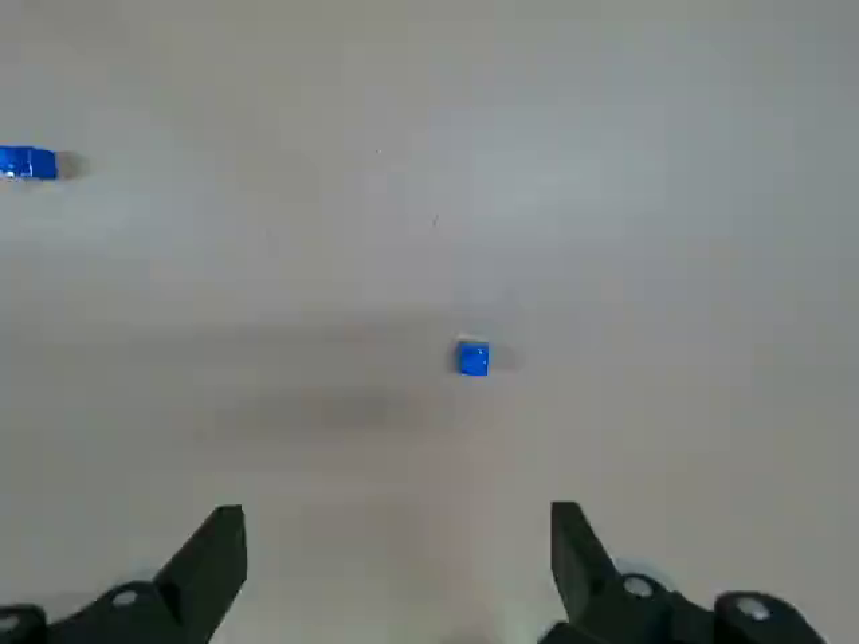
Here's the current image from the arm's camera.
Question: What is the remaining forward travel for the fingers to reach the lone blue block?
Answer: 41.7 cm

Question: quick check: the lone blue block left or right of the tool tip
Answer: right

